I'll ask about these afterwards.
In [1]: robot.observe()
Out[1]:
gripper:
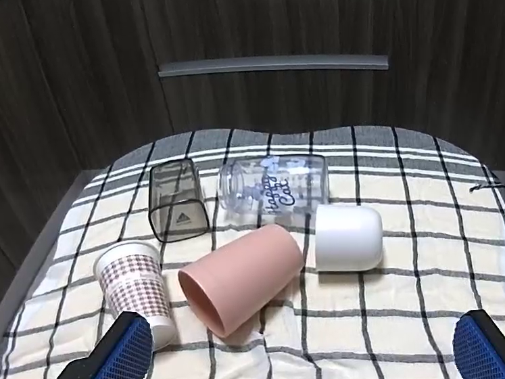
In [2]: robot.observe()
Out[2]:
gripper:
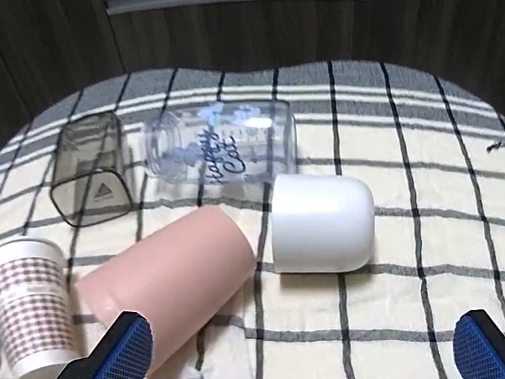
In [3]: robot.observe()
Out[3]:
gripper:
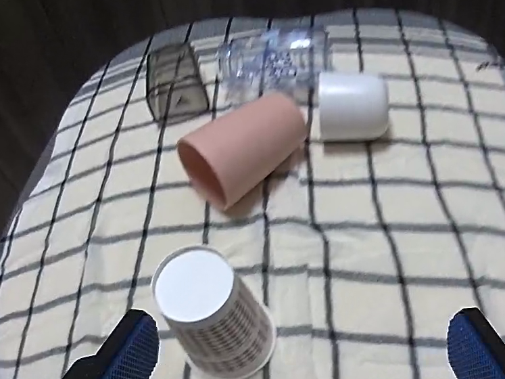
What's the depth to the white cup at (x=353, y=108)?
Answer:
36.3 centimeters
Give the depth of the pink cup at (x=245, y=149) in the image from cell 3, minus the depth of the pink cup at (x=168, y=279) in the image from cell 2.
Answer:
11.1 centimeters
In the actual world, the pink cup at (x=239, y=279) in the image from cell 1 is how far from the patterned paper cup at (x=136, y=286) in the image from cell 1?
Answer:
9.7 centimeters
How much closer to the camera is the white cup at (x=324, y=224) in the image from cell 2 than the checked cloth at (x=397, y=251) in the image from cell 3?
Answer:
7.6 centimeters
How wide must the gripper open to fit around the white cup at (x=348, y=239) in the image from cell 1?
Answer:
6.6 centimeters
